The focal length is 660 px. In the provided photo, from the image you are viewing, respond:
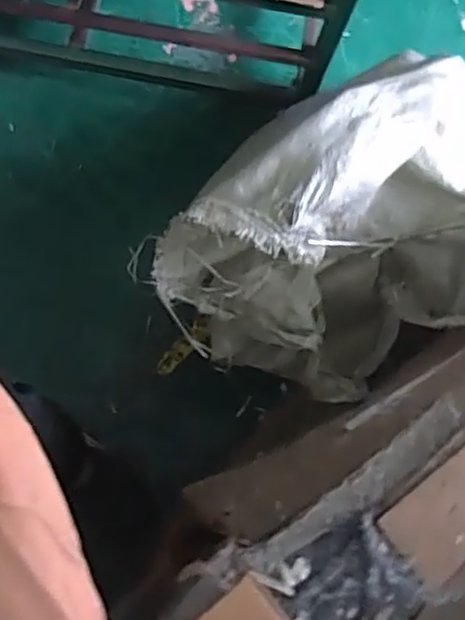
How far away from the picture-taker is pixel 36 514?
1.379ft

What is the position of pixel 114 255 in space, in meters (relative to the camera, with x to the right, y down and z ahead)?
(-0.286, -0.136, 1.536)

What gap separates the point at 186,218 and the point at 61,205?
2.308 feet

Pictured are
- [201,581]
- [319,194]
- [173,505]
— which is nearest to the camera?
[201,581]

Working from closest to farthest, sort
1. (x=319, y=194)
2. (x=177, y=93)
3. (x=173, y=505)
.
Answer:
(x=319, y=194) < (x=173, y=505) < (x=177, y=93)

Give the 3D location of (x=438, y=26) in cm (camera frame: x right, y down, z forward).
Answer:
(59.2, -83.1, 189.7)

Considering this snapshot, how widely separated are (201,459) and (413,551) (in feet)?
2.44

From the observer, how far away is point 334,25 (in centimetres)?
130.7

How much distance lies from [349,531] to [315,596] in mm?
76

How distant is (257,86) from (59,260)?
2.143 feet

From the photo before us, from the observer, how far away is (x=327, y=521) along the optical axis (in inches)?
30.66

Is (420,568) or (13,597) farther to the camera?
(420,568)

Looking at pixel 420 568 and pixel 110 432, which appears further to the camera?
pixel 110 432

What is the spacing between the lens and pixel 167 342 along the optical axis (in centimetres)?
153.6

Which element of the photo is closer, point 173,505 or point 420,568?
point 420,568

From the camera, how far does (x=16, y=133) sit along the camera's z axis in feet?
5.35

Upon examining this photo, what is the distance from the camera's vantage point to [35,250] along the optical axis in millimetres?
1520

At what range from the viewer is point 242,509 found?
0.86 meters

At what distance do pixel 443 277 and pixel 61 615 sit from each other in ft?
2.75

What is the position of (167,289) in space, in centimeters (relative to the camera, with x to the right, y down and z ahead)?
(-10.7, -3.7, 103.5)

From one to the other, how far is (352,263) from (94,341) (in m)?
0.67

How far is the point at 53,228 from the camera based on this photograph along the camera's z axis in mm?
1520

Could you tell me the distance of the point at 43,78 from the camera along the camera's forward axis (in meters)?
1.68
